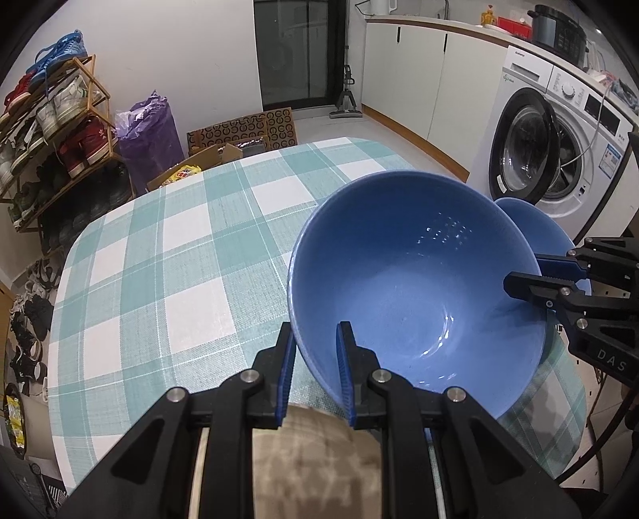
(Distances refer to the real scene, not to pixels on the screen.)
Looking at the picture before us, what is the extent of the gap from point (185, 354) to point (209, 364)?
0.030 metres

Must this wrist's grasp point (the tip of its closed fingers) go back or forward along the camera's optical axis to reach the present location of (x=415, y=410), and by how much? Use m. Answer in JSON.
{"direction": "back", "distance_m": 0.072}

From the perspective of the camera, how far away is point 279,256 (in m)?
0.281

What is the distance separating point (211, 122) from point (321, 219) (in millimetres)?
1068

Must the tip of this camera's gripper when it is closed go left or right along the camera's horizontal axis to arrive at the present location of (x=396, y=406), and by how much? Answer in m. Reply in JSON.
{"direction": "right", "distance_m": 0.024}

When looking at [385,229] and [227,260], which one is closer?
[385,229]

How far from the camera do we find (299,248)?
138mm

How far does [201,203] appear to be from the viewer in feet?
1.134

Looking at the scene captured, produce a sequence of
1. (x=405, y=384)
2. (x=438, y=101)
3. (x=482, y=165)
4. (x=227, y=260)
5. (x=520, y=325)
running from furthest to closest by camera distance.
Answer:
(x=438, y=101)
(x=482, y=165)
(x=227, y=260)
(x=520, y=325)
(x=405, y=384)

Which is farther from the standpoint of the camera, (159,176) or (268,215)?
(159,176)

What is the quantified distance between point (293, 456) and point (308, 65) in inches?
78.93

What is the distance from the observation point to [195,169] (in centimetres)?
69.0

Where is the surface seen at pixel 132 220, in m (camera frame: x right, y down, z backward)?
(-0.320, -0.077, -0.331)

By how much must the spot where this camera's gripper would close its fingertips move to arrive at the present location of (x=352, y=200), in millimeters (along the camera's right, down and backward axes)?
(24, -79, -34)

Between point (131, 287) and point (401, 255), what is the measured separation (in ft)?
1.057

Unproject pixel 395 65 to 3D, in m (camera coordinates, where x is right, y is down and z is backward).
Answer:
(0.517, -1.327, -1.165)

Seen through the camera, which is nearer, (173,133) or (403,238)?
(403,238)

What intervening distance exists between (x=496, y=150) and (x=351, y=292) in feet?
3.432

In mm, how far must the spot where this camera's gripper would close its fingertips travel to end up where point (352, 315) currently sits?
62

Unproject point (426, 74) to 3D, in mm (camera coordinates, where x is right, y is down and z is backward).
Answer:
(635, -1116, -1003)

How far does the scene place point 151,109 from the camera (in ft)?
1.640

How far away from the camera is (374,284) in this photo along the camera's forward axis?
0.199m

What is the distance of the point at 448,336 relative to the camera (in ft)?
0.588

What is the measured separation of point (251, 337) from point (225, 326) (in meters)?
0.030

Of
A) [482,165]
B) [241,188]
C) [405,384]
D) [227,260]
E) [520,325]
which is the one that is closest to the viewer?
[405,384]

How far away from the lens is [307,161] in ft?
1.346

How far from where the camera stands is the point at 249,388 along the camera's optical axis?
0.070m
